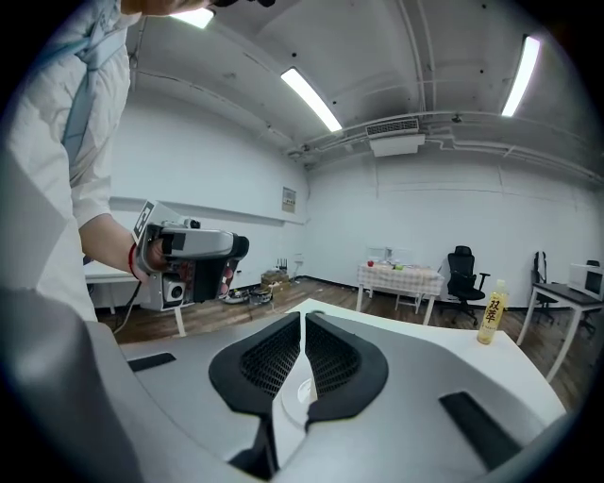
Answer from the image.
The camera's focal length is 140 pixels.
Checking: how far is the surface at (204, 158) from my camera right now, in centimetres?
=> 172.8 centimetres or so.
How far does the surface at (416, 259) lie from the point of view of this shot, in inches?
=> 88.0 inches, roughly.
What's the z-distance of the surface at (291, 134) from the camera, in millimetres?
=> Approximately 2440 millimetres.
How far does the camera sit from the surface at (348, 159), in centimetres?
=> Its depth is about 299.2 centimetres.
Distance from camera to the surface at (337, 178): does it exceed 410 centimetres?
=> Nope.
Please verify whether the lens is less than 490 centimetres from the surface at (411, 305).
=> Yep.
